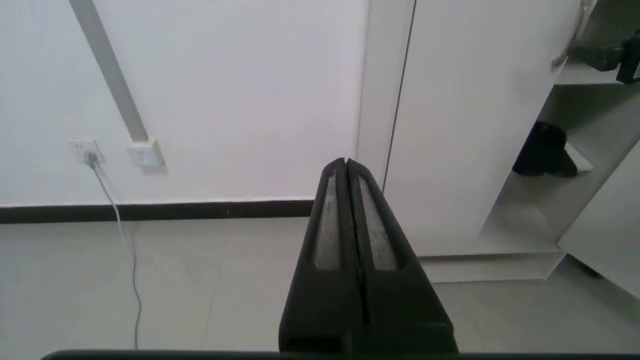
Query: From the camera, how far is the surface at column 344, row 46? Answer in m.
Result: 0.840
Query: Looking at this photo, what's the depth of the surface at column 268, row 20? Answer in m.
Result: 0.796
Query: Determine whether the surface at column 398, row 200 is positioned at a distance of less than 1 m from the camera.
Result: yes
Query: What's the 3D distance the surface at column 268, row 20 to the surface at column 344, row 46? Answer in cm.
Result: 19.9
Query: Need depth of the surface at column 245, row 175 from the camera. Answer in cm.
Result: 111.2
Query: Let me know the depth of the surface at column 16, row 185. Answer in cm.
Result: 110.6
